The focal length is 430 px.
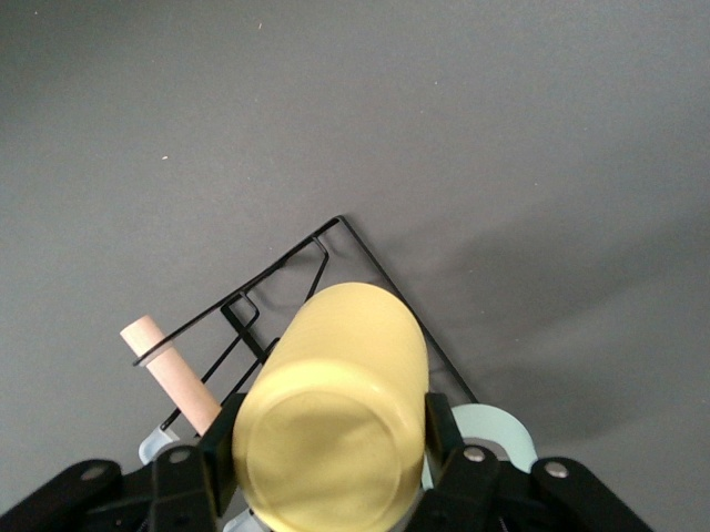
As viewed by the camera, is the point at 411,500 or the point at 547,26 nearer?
the point at 411,500

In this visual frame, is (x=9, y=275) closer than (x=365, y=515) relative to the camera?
No

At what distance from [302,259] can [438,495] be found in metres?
0.274

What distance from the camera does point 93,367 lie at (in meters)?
0.405

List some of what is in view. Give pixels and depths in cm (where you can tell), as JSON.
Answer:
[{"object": "rack wire", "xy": [383, 278]}, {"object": "yellow cup", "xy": [338, 411], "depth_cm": 12.5}]

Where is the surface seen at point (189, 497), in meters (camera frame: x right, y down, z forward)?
(-0.036, 0.050, 0.092)

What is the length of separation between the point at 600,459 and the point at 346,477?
12.44 inches

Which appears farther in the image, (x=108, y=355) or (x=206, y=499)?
(x=108, y=355)

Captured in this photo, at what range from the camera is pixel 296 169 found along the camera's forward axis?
336 mm

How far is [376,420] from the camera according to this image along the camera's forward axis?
0.408 feet

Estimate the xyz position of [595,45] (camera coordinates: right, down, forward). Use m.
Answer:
(0.161, -0.151, 0.288)

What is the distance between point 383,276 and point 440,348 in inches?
3.00

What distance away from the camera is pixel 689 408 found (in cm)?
33.2

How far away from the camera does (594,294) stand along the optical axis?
32.4cm

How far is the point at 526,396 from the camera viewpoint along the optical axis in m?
0.349

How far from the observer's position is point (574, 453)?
1.159ft

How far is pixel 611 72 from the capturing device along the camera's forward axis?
0.290 meters

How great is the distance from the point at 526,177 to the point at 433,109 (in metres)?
0.085
